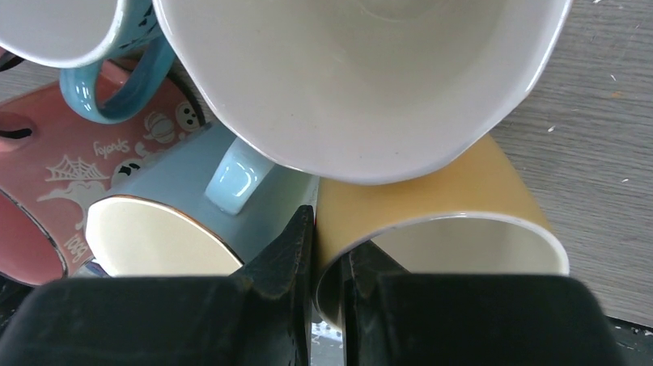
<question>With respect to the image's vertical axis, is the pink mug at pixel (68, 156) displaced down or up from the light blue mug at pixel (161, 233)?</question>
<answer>up</answer>
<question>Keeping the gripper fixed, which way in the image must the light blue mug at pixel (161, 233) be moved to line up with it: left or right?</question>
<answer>right</answer>
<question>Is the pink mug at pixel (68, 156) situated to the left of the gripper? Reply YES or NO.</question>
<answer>YES</answer>
